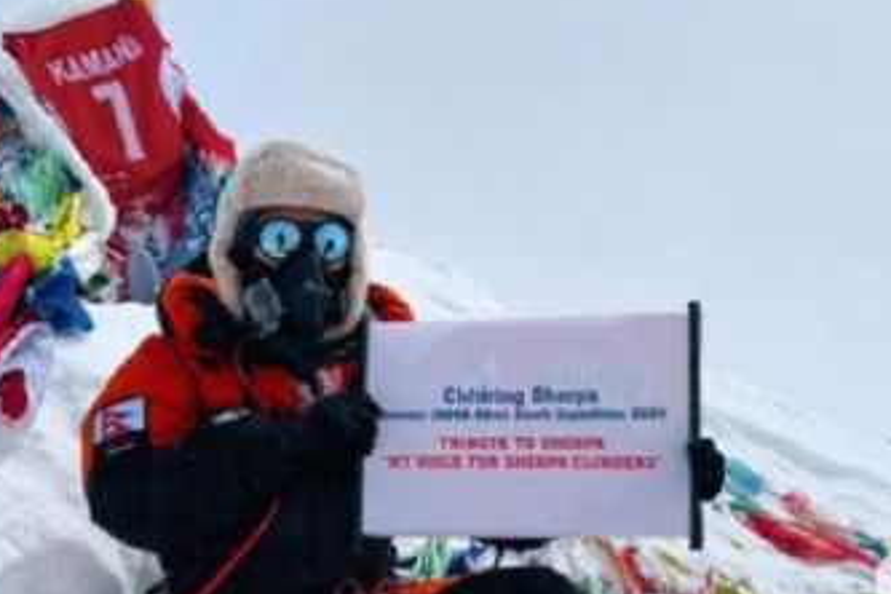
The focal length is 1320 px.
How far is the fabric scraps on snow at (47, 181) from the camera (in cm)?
471.5
